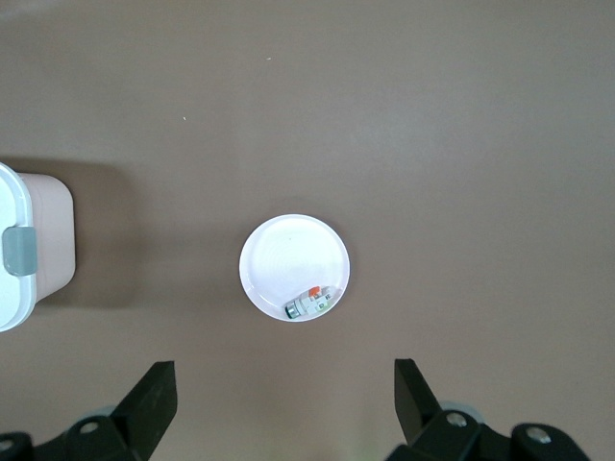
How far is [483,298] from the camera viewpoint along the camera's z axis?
637 mm

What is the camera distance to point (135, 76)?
596 mm

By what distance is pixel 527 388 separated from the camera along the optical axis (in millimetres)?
660

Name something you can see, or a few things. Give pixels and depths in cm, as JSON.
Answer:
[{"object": "box", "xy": [29, 250], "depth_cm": 49.0}, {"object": "pale plate", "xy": [288, 255], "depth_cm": 62.9}]

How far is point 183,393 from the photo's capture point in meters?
0.676

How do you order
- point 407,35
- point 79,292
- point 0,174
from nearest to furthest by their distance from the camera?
point 0,174
point 407,35
point 79,292

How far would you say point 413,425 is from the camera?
0.400 ft

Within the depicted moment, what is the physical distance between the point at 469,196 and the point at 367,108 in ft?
0.726

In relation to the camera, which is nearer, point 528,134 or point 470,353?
point 528,134

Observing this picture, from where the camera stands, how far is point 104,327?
660 millimetres

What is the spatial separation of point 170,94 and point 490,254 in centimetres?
59.2

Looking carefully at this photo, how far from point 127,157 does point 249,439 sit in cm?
55.0

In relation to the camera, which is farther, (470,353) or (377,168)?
(470,353)

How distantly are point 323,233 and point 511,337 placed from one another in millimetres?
379

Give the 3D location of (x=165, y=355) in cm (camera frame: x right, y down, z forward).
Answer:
(-25.9, 22.3, 66.5)

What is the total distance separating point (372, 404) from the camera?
2.201 feet

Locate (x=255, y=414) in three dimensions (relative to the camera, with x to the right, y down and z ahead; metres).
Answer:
(-0.100, 0.335, 0.679)

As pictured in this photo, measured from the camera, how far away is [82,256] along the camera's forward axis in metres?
0.642
